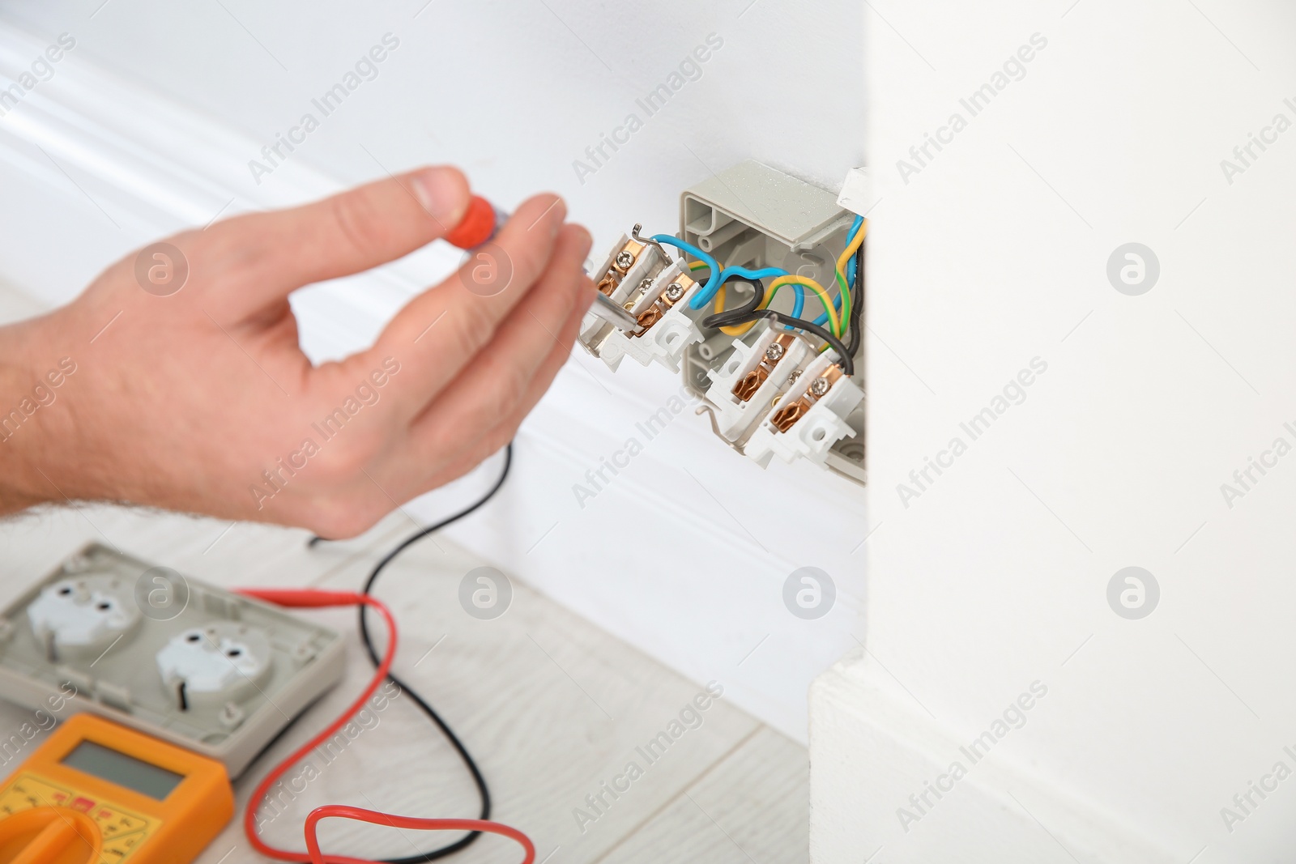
Query: How much further away from here is the spot at pixel <348, 66> than the spot at pixel <1050, 266>?
A) 0.052 m
B) 0.095 m
C) 0.316 m
D) 0.173 m
Result: C
Query: Say whether the spot at pixel <1204, 706> sits closer to the lens than the spot at pixel <567, 440> does.
A) Yes
B) No
Result: A
Query: Depth of the multimeter lcd display from the viewer?
A) 0.375 m
B) 0.679 m
Result: B
